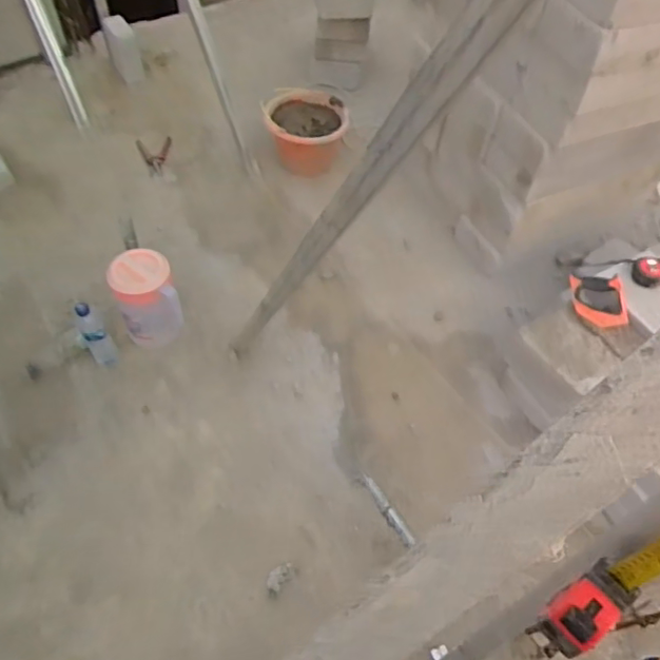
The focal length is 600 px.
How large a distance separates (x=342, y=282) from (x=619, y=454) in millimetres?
1802

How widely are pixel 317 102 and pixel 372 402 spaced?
1.203 metres

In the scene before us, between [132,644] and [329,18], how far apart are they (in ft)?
7.500

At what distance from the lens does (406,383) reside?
1.709 meters

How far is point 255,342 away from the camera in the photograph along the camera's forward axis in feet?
5.873

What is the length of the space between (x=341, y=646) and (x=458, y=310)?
1.751m

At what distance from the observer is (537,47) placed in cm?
150.1

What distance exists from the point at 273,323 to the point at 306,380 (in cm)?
21.9

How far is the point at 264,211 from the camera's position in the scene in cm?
203.2

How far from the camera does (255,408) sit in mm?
1664

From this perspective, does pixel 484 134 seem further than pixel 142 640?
Yes

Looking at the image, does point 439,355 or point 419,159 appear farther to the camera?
point 419,159

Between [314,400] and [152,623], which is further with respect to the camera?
[314,400]

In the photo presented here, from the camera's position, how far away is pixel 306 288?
1.906 meters

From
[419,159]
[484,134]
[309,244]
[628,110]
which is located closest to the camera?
[309,244]

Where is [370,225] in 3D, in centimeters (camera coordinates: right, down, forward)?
(13.3, -34.5, 196.2)

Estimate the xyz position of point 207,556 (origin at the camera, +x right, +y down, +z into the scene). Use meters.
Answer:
(-0.288, 0.530, 1.400)

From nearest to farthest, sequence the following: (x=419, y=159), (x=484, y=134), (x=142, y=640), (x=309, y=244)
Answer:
(x=309, y=244)
(x=142, y=640)
(x=484, y=134)
(x=419, y=159)

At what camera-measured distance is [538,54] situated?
4.949 feet

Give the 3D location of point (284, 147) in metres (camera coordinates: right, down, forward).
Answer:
(-0.162, -0.648, 2.117)

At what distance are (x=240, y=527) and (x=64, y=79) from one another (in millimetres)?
2016

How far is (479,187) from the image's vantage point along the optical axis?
6.252 ft

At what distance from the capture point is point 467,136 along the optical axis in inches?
73.05
